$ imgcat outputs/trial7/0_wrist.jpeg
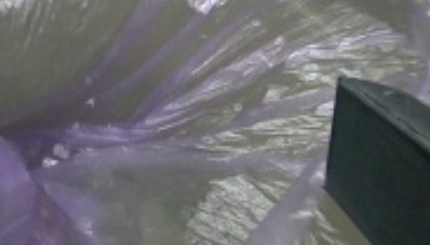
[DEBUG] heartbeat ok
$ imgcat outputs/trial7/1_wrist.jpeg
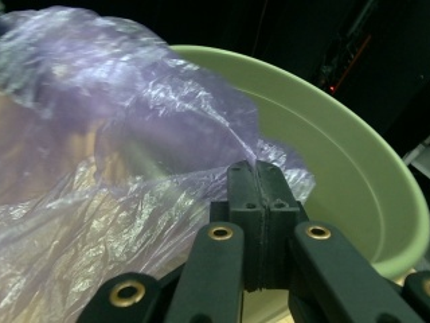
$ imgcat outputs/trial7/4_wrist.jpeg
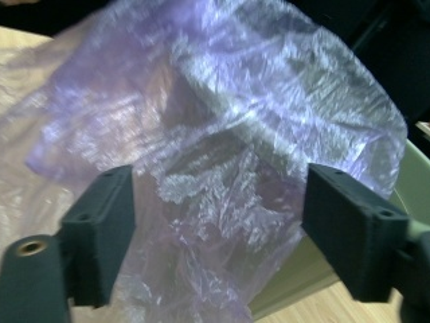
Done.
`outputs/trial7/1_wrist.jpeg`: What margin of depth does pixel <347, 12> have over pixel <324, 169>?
106.4 centimetres
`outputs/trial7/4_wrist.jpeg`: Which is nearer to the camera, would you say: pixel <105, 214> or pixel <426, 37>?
pixel <105, 214>
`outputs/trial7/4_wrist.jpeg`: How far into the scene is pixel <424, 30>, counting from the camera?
158.7 centimetres
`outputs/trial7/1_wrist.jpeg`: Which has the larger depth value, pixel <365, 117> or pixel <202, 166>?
pixel <365, 117>
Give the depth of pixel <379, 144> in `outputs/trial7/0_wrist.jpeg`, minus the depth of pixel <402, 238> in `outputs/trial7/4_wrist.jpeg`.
2.2 centimetres
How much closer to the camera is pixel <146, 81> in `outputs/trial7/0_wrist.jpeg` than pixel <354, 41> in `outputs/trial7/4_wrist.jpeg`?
165.2 centimetres
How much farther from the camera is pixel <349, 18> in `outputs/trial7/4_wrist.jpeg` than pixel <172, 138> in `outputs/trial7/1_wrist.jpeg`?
129.0 centimetres
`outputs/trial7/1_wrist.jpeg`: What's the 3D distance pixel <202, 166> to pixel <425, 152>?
194.6 centimetres
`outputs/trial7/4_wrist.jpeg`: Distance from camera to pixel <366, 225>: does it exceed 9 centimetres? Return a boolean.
false
